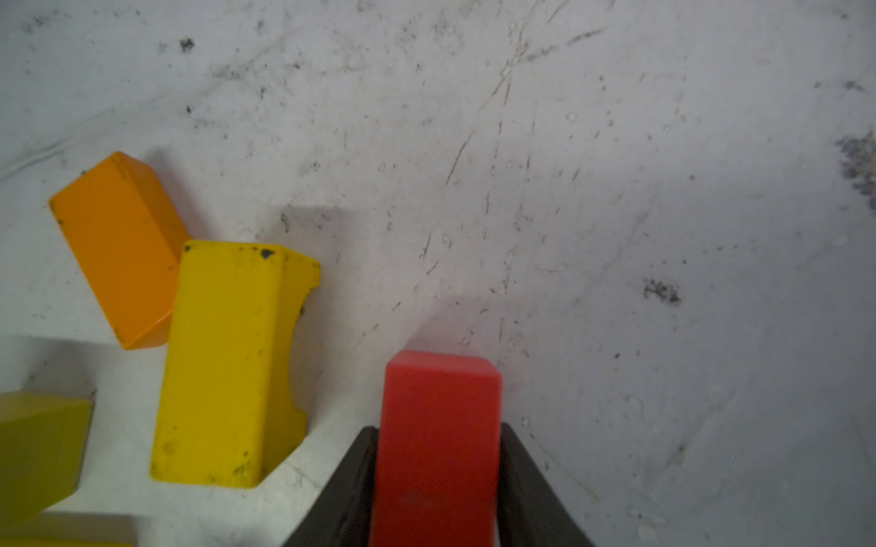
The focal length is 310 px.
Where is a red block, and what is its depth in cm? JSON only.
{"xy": [436, 477], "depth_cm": 7.5}
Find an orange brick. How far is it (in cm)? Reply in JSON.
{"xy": [123, 229], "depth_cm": 10.2}
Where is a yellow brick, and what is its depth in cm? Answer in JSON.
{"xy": [229, 428], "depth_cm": 8.0}
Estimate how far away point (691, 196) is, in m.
0.11
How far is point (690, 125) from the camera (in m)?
0.11
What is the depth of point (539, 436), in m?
0.10
